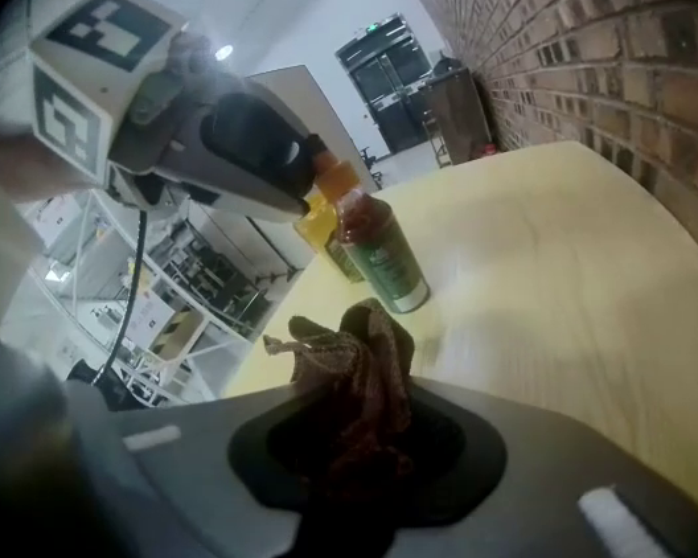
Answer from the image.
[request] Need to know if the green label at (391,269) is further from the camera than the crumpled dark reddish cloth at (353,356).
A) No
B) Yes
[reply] B)
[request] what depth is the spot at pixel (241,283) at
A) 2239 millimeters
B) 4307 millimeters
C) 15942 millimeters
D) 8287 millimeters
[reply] A)
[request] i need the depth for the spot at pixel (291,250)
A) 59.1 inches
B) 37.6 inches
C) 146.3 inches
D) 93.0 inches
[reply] D)
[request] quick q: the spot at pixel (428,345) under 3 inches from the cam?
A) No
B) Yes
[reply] A)
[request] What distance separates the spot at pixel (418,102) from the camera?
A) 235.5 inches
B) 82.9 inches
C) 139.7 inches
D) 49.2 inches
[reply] C)
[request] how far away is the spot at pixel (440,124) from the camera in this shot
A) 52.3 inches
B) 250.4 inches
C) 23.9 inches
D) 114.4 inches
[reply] A)
